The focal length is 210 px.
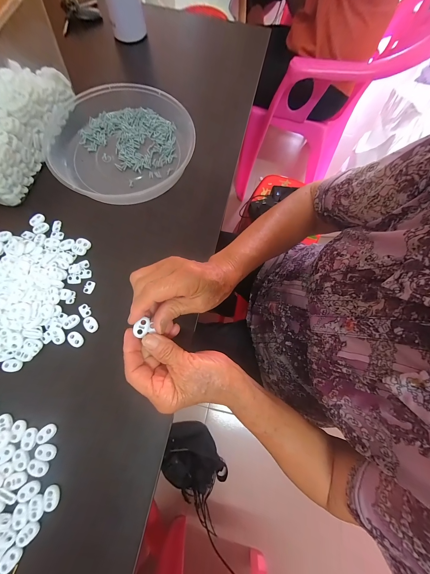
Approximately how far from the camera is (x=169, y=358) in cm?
21.0

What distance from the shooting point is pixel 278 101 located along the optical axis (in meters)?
0.815

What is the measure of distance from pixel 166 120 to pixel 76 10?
39.1 centimetres

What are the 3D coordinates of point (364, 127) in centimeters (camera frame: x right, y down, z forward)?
(96.8, -102.5, 140.0)

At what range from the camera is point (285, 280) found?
37.6 cm

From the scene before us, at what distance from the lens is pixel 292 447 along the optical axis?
0.813ft

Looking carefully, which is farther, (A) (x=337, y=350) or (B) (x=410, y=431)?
(A) (x=337, y=350)

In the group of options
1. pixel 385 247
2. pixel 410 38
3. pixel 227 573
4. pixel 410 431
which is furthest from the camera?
pixel 410 38

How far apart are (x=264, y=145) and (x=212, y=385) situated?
1.568m

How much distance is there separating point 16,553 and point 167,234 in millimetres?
411

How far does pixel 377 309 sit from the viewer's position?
21.3cm

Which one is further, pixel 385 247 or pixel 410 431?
pixel 385 247

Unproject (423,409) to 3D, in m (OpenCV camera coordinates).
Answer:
(0.157, 0.093, 0.161)

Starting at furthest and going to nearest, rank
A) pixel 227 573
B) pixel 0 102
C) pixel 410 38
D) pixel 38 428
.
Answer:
1. pixel 410 38
2. pixel 227 573
3. pixel 0 102
4. pixel 38 428

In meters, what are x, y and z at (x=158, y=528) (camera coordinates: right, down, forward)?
(-0.216, 0.928, 0.807)

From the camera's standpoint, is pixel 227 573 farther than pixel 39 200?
Yes

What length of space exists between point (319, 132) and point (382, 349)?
1.122 m

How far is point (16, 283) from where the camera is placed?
0.285m

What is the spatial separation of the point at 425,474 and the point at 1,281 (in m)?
0.496

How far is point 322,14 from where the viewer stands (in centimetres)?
72.4

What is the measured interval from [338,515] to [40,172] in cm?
64.0

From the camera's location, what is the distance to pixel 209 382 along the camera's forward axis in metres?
0.204

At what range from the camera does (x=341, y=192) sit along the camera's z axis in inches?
10.40
